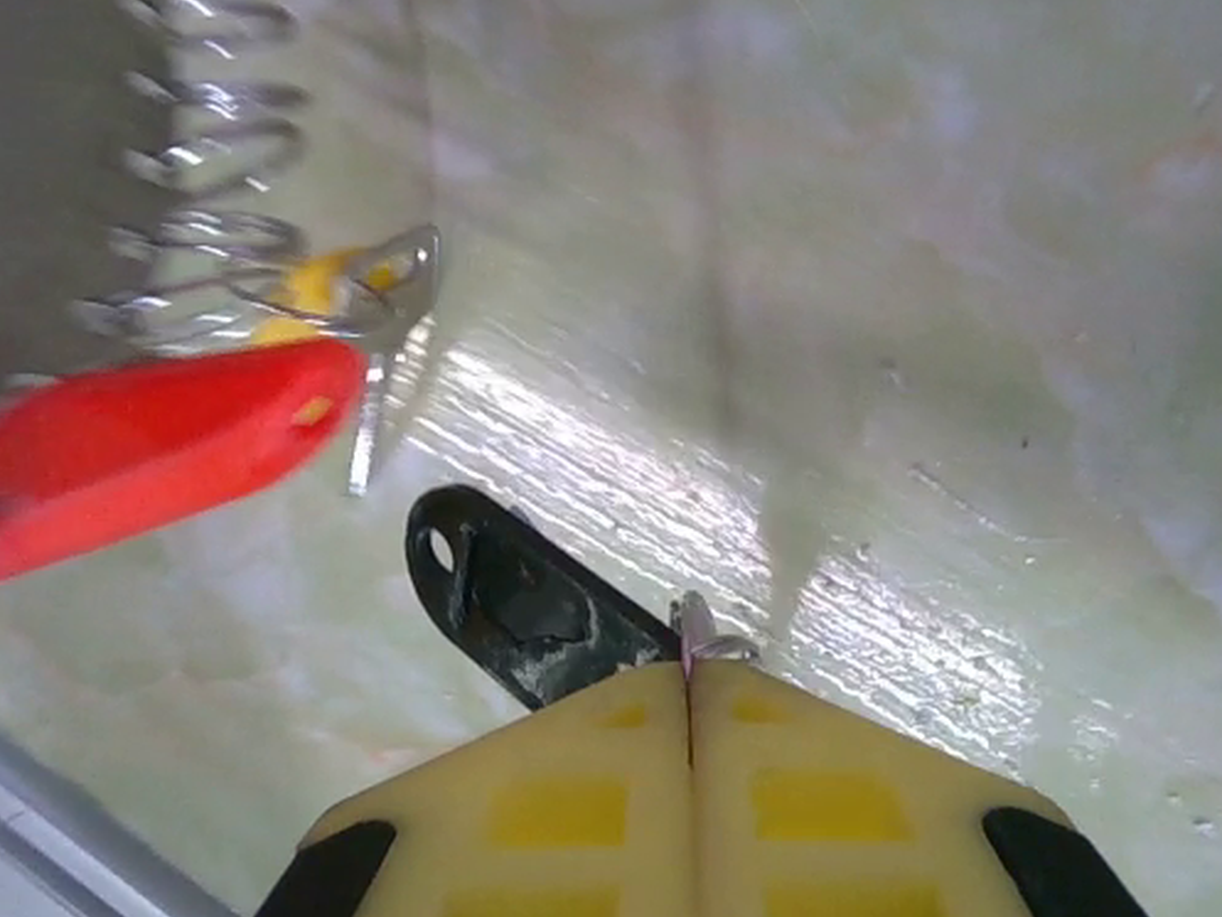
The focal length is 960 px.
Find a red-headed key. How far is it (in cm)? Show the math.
Position in the image: (99, 458)
Opposite edges: (100, 373), (156, 528)
Apparent size = sqrt((156 - 100)^2 + (528 - 373)^2) = 165 px
True size: about 1.6 cm
Depth = focal length * true size / apparent size = 960 * 1.6 / 165 = 9.3 cm
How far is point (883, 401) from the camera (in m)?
0.146
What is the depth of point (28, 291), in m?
0.189
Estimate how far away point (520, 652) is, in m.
0.166
